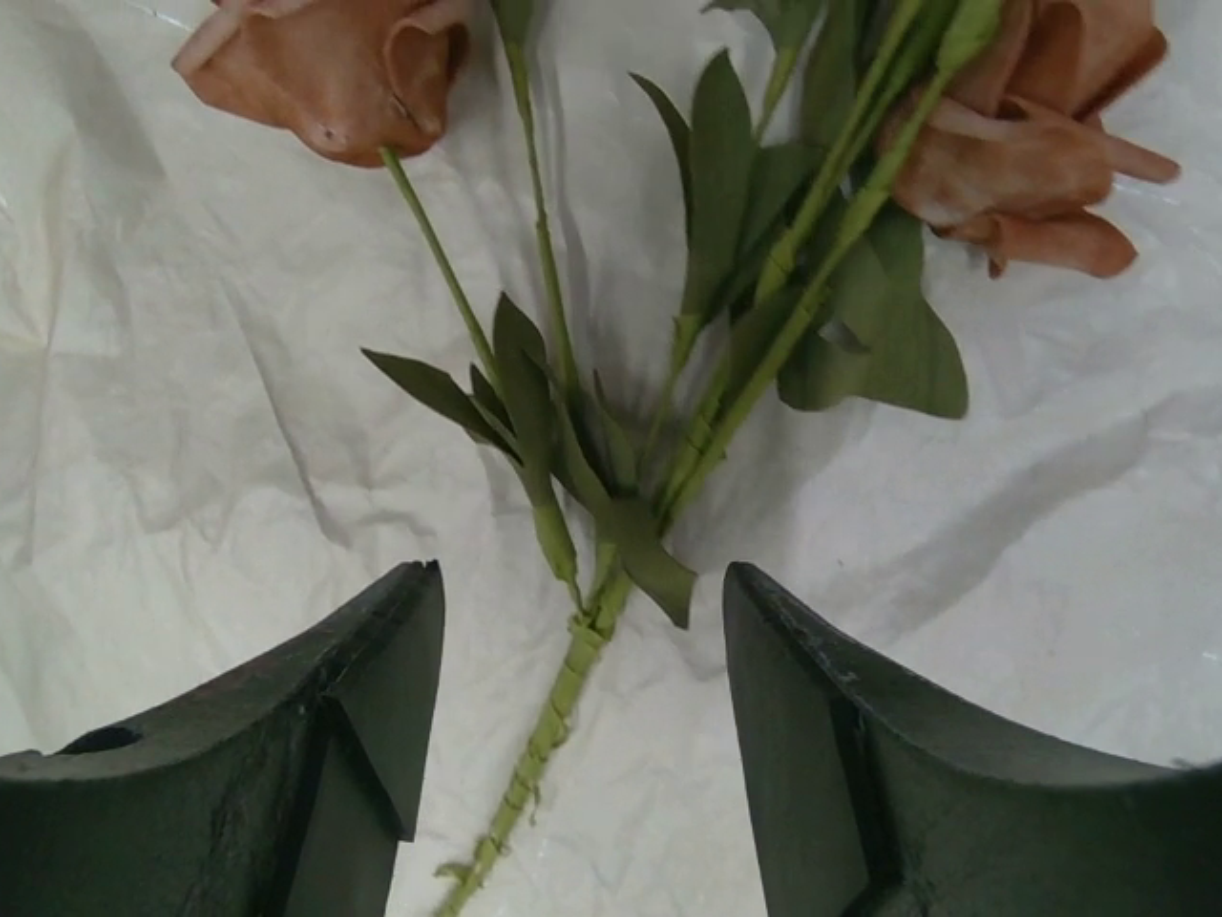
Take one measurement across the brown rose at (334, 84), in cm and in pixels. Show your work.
True size: about 4.4 cm
Endpoints: (189, 84), (453, 84)
Size in the image = 453 - 189 = 264 px
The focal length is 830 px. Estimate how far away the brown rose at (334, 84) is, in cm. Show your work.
Distance = focal length * true size / size in the image = 830 * 4.4 / 264 = 13.8 cm
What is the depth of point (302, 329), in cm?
18.2
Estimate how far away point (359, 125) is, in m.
0.14
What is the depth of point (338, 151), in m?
0.14
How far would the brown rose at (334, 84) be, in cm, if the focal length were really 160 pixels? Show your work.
Distance = focal length * true size / size in the image = 160 * 4.4 / 264 = 2.7 cm
